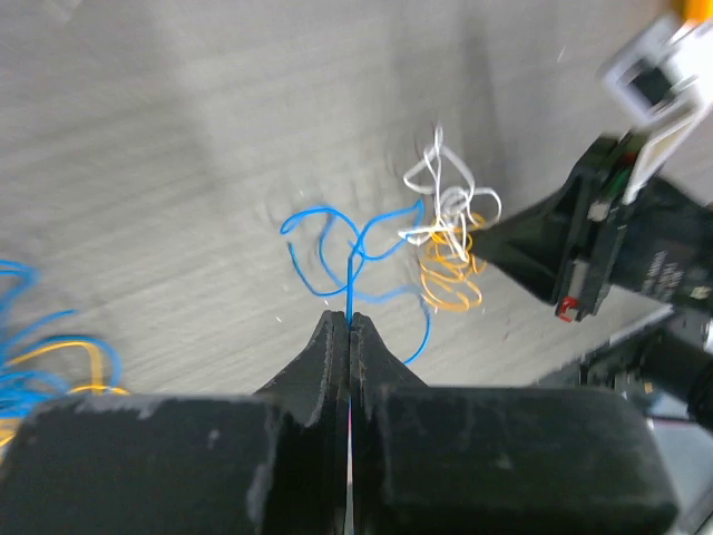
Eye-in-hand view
Would you say the point at (461, 340) is behind the point at (164, 241), depth-wise, from the camera's view? Answer yes or no. yes
Is it the case that the point at (506, 62) lies farther from the camera than the point at (94, 126)? Answer yes or no. yes
How far away does the point at (108, 279) sit from the point where this was shot (inches)? 9.5 inches
what depth is the point at (107, 27) at
I need it in inches. 8.1 inches
the depth at the point at (19, 376) (inches)? 9.3 inches
